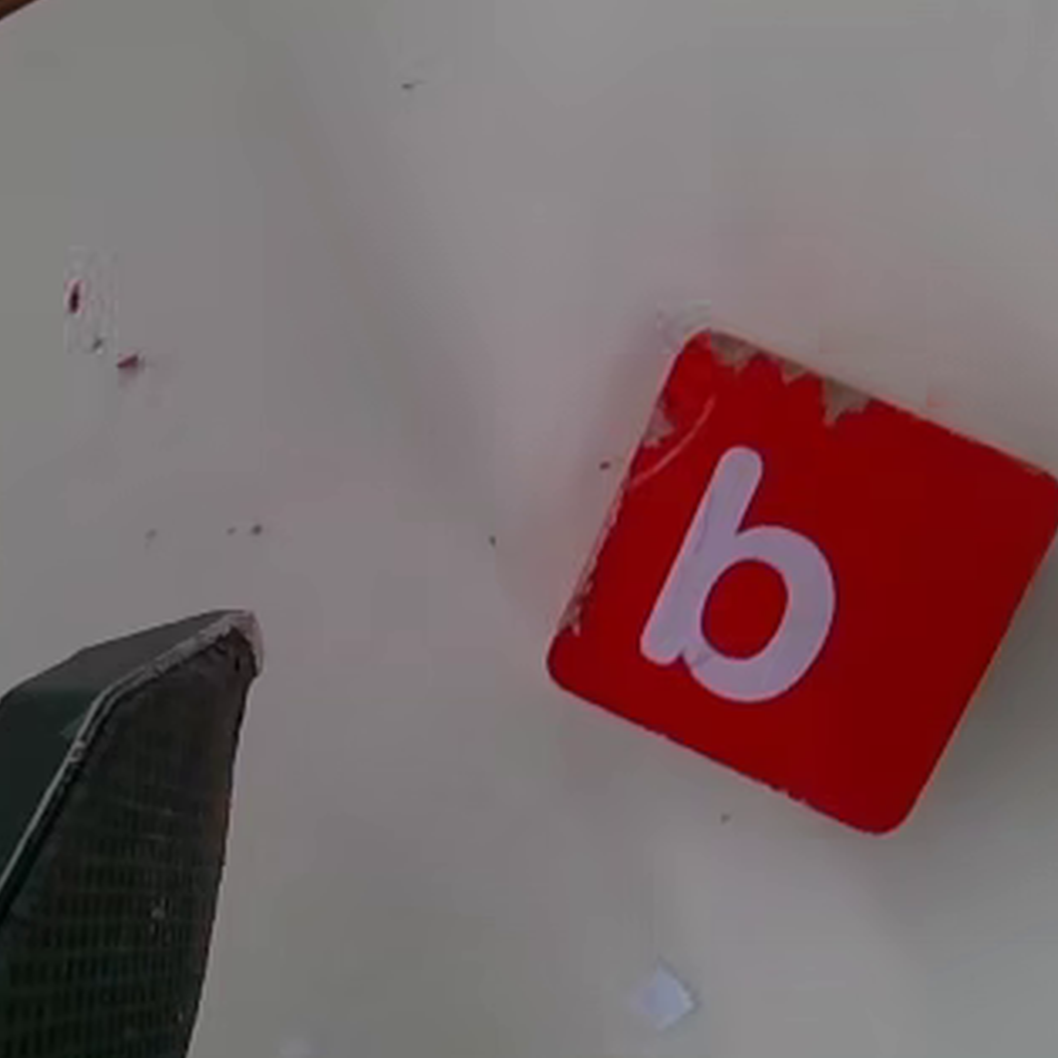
Can you tell how far the red block at (813,561) is from the camera?
A. 4.2 inches B. 6.5 inches
A
Width of the red block at (813,561) please.
A. 1.3 inches B. 2.8 inches
A
